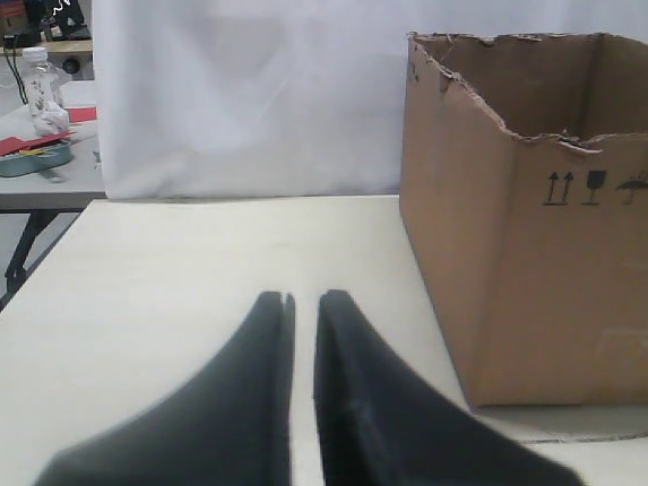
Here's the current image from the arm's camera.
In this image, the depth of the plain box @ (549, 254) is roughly 31.8cm.
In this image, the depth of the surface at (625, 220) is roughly 30.3cm.
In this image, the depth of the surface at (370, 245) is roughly 58.7cm.
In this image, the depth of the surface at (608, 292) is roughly 33.1cm.
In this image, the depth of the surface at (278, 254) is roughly 57.9cm.
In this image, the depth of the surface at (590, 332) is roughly 34.9cm.
